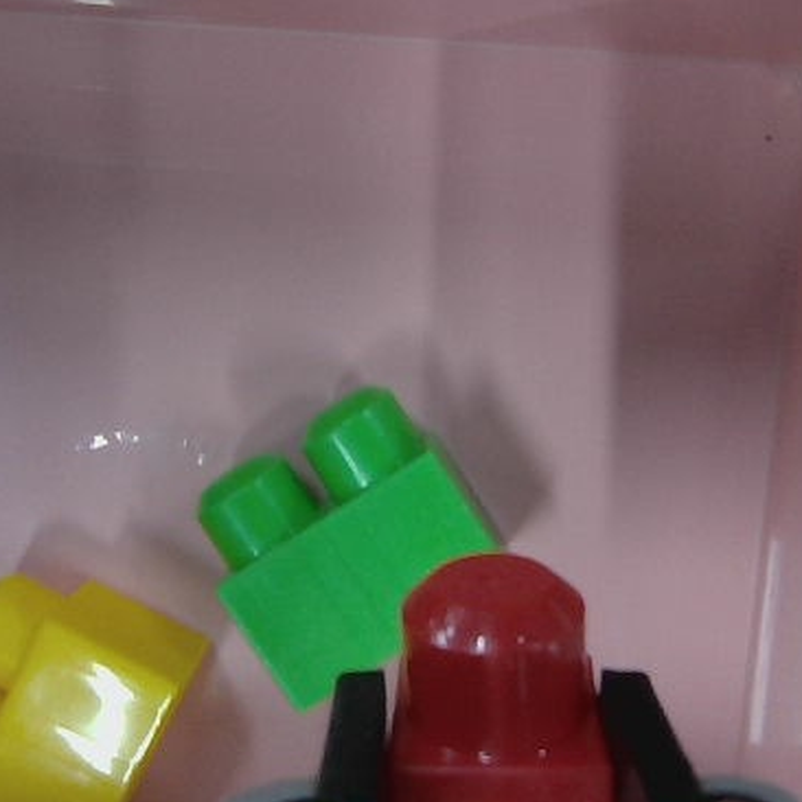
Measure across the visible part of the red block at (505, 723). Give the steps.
Actual size ≈ 2.9 cm
Endpoints: (395, 723), (599, 723)
Size in the image = 599 − 395 = 204 px
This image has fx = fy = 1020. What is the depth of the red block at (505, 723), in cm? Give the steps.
Depth = focal length × actual size / size in the image = 1020 × 2.9 / 204 = 14.5 cm
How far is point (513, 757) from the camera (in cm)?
13.8
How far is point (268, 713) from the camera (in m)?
0.284
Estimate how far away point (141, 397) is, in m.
0.276
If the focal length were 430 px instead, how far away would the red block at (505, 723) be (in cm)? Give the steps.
Depth = focal length × actual size / size in the image = 430 × 2.9 / 204 = 6.1 cm
